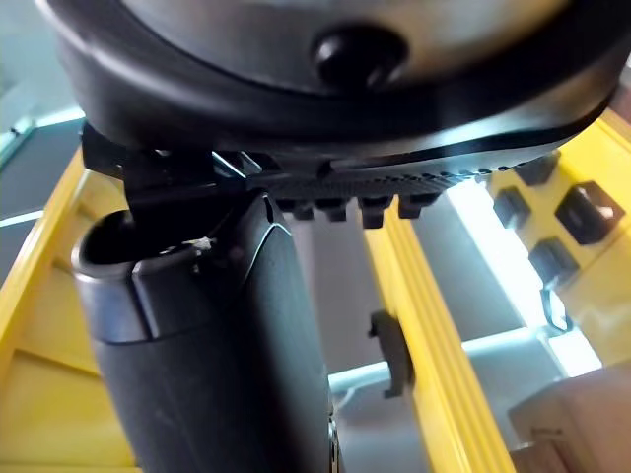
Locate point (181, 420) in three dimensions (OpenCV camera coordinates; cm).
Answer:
(-2.6, 3.3, 5.5)

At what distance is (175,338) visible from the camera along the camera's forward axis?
0.170ft

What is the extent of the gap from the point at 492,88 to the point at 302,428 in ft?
0.272

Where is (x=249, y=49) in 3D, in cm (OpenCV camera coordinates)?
(-1.1, -3.0, 4.8)

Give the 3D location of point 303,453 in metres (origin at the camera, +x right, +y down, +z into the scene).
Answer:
(-0.004, 0.052, 0.072)

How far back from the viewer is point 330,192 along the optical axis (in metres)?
0.091

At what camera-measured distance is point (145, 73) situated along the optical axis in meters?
0.049

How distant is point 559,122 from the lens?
6.1 centimetres

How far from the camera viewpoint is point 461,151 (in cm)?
6.9

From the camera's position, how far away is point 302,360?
3.04 inches

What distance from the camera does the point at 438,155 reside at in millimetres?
70

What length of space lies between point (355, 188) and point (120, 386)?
71 mm

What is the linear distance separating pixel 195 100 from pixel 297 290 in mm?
54

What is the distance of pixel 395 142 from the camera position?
0.057 metres

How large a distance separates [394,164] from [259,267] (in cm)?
4.1

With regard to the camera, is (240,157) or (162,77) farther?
(240,157)

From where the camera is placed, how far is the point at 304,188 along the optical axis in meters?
0.088

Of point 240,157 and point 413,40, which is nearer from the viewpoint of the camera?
point 413,40

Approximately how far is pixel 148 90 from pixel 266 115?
20 millimetres
